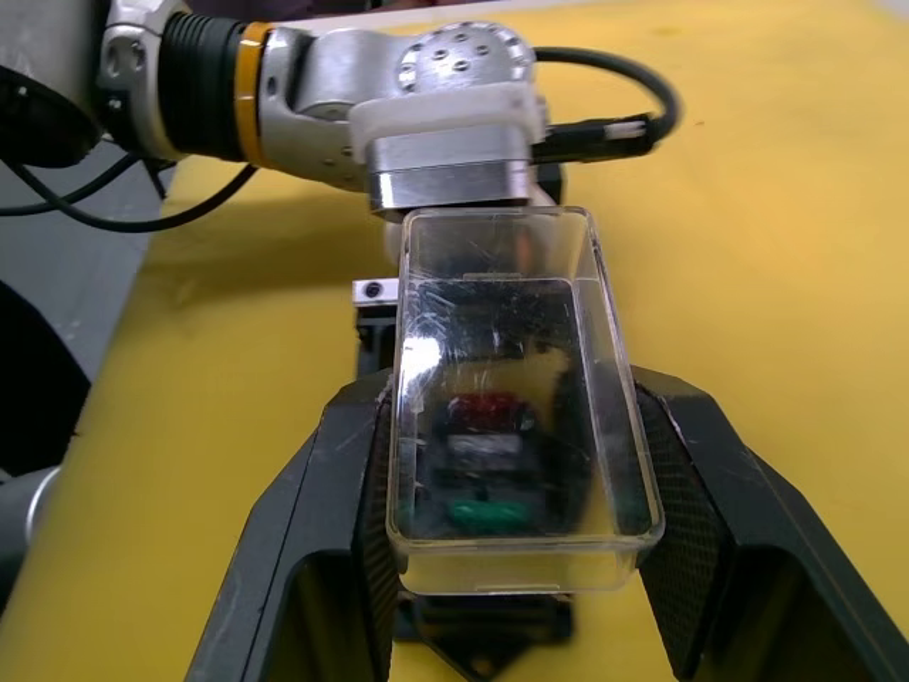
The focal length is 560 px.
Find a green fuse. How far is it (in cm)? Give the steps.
Location: (477, 517)
Endpoints: (447, 516), (528, 519)
Size in pixels = √((528 − 447)² + (519 − 516)²) = 81 px
Real size ≈ 1.1 cm
Distance = focal length × real size ÷ size in pixels = 560 × 1.1 ÷ 81 = 7.6 cm
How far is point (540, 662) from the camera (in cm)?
14.7
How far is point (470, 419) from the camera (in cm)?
8.7
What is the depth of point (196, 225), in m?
0.286
